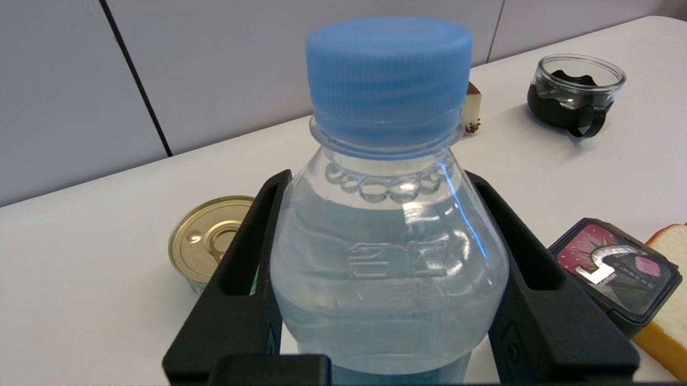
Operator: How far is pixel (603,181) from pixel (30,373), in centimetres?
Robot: Around 42.0 cm
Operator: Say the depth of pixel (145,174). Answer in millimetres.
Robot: Around 309 mm
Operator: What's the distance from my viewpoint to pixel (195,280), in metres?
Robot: Around 0.190 m
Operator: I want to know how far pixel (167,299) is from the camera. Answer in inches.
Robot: Around 8.7 in
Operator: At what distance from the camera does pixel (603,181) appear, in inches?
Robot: Around 11.8 in
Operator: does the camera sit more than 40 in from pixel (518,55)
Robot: No
